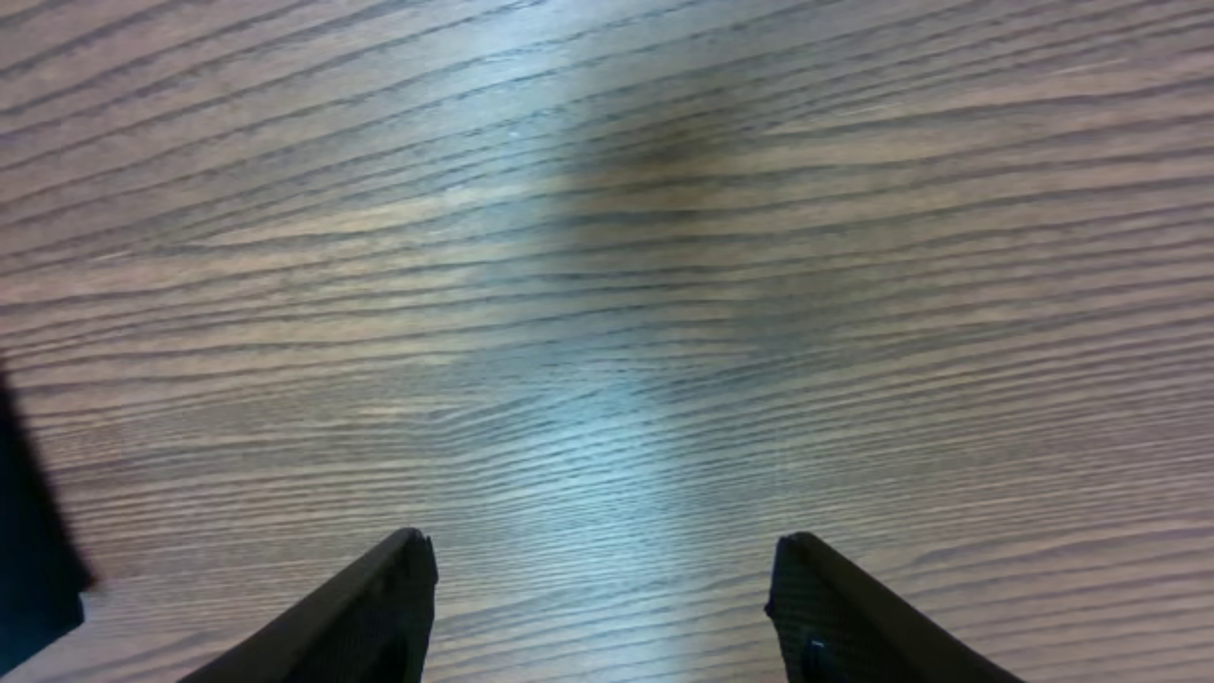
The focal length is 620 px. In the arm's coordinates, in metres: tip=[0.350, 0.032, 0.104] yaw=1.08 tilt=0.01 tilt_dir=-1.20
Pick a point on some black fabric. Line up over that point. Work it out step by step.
Black fabric: pixel (44, 575)
Going straight down, the gripper lands at: (605, 301)
Gap right in the image ≈ -0.222 m
Gap up in the image ≈ -0.117 m
Image right, in the arm's axes = (cos(yaw), sin(yaw)) = (cos(1.08), sin(1.08)) = (0.471, 0.882)
Image up, in the arm's axes = (-sin(yaw), cos(yaw)) = (-0.882, 0.471)
Move = gap right × image right + gap up × image up = -0.222 × (0.471, 0.882) + (-0.117) × (-0.882, 0.471) = (-0.001, -0.251) m
Goal = tip + move = (0.350, 0.032) + (-0.001, -0.251) = (0.349, -0.219) m
Distance to move = √((-0.001)² + (-0.251)²) = 0.251 m
Lined up before the move (within 0.02 m)? 0.251 ≥ 0.02, so no
